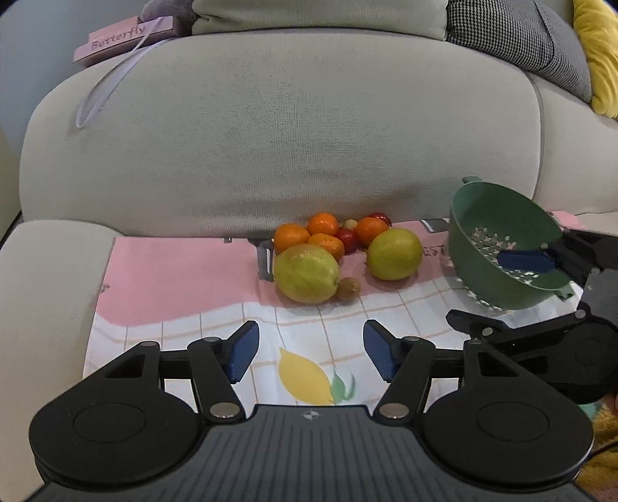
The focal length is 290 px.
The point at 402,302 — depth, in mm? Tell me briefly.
Maybe 308mm.
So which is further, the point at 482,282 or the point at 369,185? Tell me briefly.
Looks like the point at 369,185.
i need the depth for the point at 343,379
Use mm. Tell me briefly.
Somewhere near 251mm.
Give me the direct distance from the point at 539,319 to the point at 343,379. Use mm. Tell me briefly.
270mm or so.
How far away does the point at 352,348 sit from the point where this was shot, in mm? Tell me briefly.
I'd say 272mm.
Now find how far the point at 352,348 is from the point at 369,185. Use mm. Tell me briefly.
About 218mm, straight-line.
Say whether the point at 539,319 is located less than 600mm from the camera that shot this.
yes
